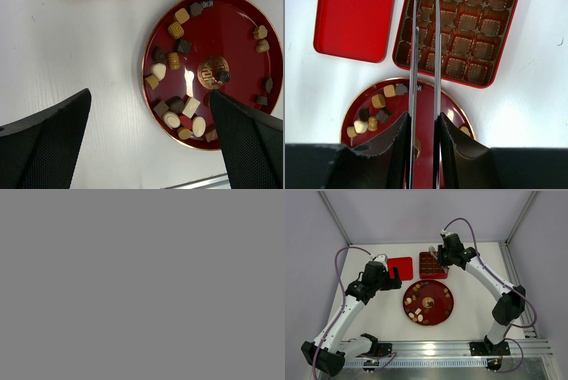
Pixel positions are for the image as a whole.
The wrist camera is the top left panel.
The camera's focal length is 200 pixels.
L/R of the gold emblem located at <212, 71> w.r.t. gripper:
right
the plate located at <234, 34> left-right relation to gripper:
right
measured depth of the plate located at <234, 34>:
0.396 m
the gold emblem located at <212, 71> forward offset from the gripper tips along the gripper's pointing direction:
0.164 m
